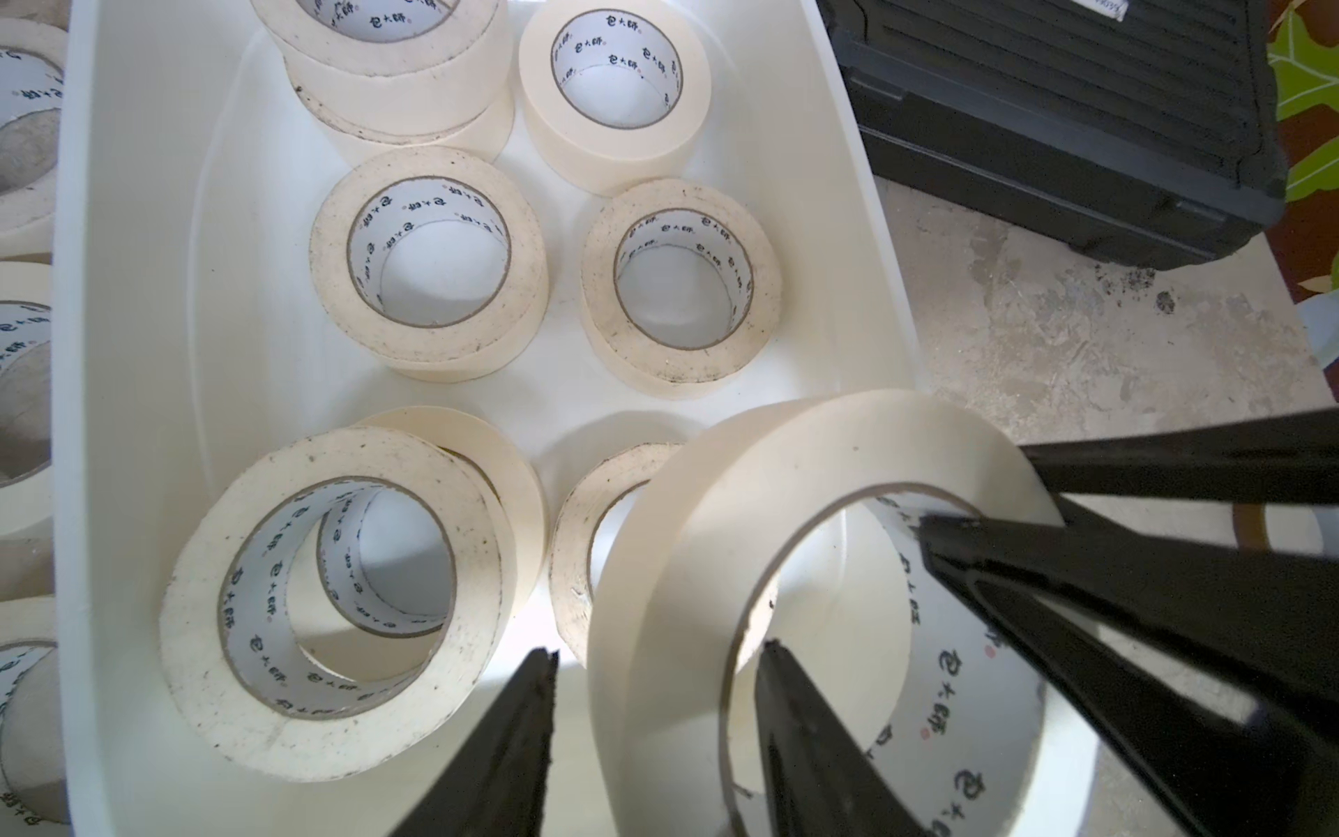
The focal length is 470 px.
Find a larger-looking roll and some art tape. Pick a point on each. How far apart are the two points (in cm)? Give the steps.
Larger-looking roll: at (792, 460), depth ≈ 8.7 cm
Art tape: at (667, 213), depth ≈ 27.1 cm
Difference in the image plane ≈ 11.7 cm
Depth difference = 27.1 − 8.7 = 18.4 cm
Total distance = √(difference in the image plane² + depth difference²) = √(11.7² + 18.4²) = 21.8 cm
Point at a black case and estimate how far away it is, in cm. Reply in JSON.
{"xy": [1076, 123], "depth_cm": 28.8}
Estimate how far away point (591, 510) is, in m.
0.230
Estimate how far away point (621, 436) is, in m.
0.276
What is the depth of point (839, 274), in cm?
25.4
